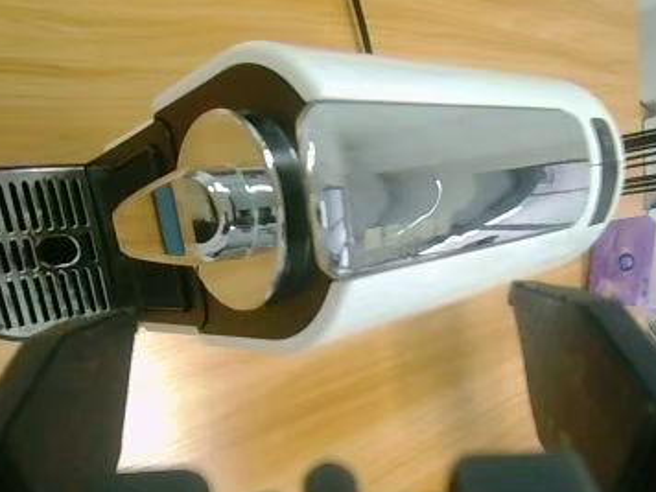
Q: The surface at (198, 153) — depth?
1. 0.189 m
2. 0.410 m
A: 1
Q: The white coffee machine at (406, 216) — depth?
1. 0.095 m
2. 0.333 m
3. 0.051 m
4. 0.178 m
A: 4
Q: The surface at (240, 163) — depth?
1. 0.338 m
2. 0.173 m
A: 2
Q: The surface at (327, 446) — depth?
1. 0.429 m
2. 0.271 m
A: 1
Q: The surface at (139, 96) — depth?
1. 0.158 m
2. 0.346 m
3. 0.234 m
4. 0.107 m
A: 2
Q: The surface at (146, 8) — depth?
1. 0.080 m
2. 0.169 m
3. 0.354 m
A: 3
